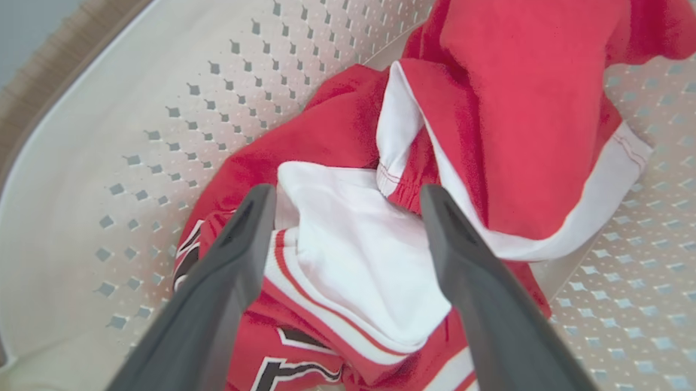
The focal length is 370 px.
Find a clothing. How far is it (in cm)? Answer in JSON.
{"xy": [486, 118], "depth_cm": 15.1}
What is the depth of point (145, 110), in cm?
15.4
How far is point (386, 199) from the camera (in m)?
0.19
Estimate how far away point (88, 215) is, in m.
0.15
